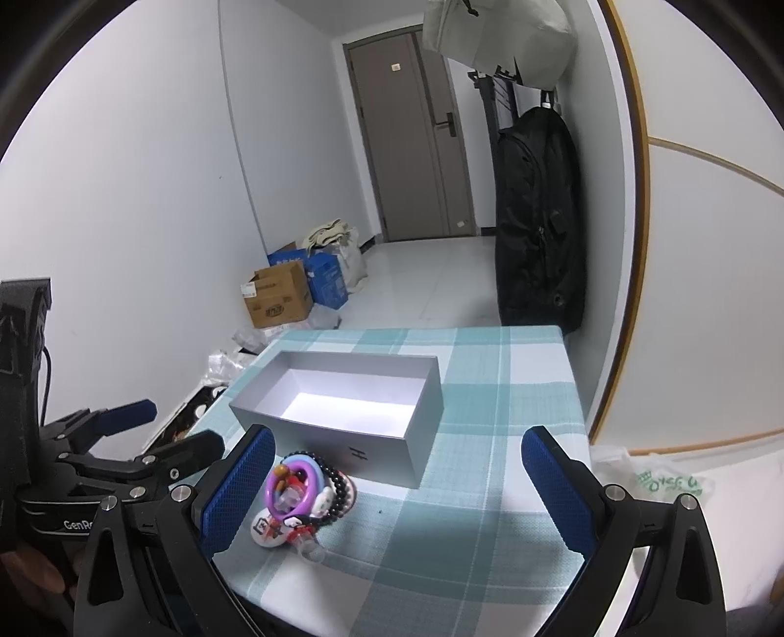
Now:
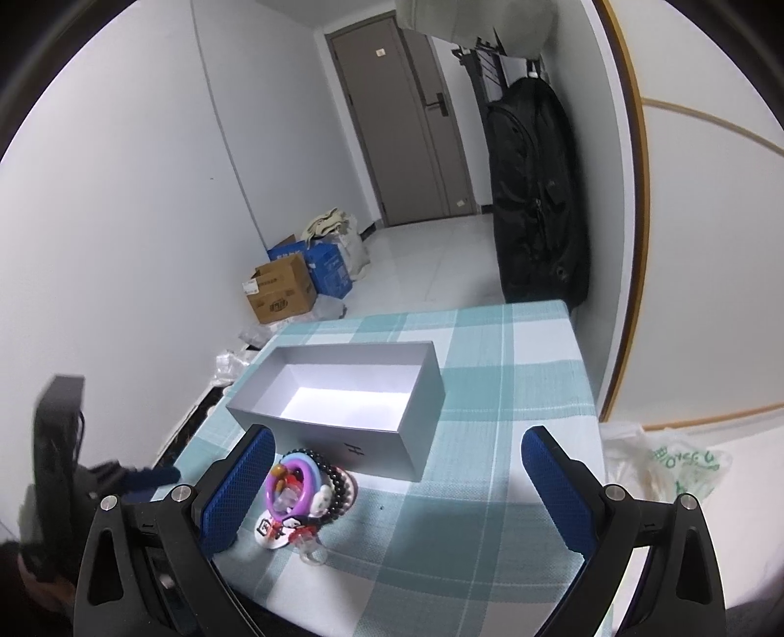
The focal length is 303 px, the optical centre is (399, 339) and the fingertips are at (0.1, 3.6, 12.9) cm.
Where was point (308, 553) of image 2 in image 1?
[305, 552]
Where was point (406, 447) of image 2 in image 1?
[410, 453]
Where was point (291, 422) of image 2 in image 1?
[294, 424]
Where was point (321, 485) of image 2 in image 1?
[323, 486]
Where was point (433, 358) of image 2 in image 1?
[436, 373]
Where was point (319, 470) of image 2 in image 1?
[321, 472]
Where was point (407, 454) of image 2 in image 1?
[410, 460]
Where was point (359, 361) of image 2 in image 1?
[362, 370]
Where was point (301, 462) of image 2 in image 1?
[304, 464]
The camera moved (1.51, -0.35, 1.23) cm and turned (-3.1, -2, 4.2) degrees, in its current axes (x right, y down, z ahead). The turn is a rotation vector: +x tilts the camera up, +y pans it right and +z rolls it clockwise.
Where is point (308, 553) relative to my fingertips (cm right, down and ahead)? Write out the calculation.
Match in image 1: (305, 552)
Lens distortion: too large to triangulate
Estimated depth ~ 17.4 cm
Right of the camera ~ -6.7 cm
Down from the camera ~ 15.7 cm
From the fingertips = (right, down, depth) - fingertips = (-6.7, 15.7, 17.4) - (0.1, 3.6, 12.9) = (-6.8, 12.1, 4.5) cm
Between the fingers? no
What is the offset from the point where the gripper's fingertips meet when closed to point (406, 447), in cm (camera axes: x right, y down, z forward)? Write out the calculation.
Match in image 1: (410, 453)
Lens distortion: small
Without the rotation = (410, 453) rotated by (3.1, 2, -4.2) degrees = (428, 433)
Disparity in x = 428 - 406 = 22 px
Pixels from centre = 428 - 399 = 29 px
Depth = (focal length * move right - pixels from centre * move ahead) / disparity = (303 * 1.51 - 29 * 1.23) / 22 = (457.53 - 35.67) / 22 = 421.86 / 22 = 19.2 cm
Right of the camera ~ 0.5 cm
Down from the camera ~ 7.2 cm
From the fingertips = (right, down, depth) - fingertips = (0.5, 7.2, 19.2) - (0.1, 3.6, 12.9) = (0.4, 3.6, 6.3) cm
Between the fingers? no
